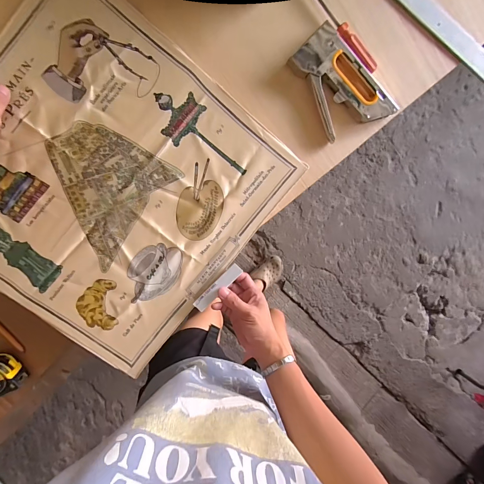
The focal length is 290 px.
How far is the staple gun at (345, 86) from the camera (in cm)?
45.9
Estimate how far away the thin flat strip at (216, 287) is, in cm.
46.3
